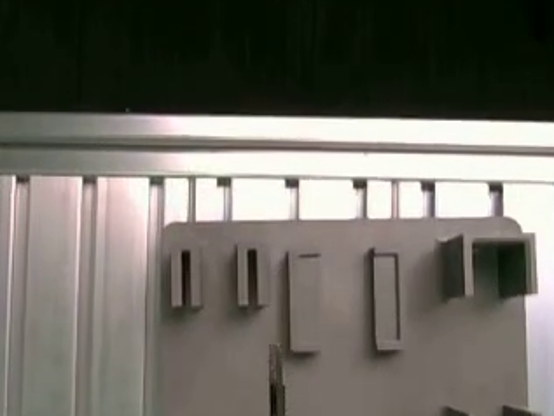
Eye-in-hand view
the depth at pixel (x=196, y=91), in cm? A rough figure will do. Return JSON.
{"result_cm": 121}
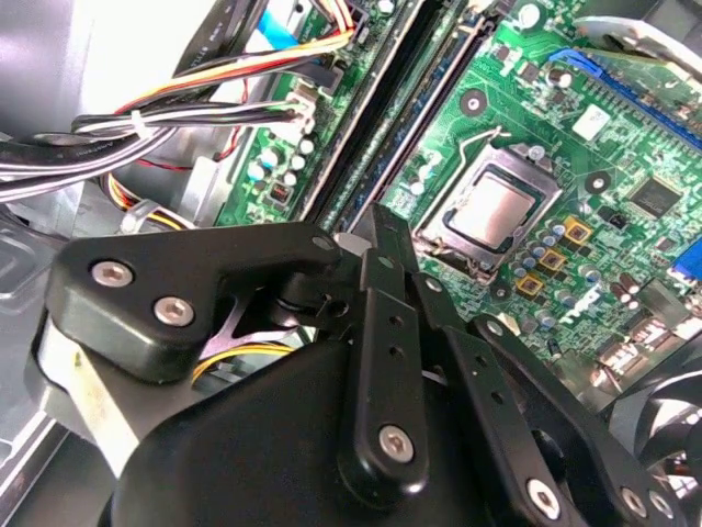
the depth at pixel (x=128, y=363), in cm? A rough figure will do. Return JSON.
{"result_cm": 7}
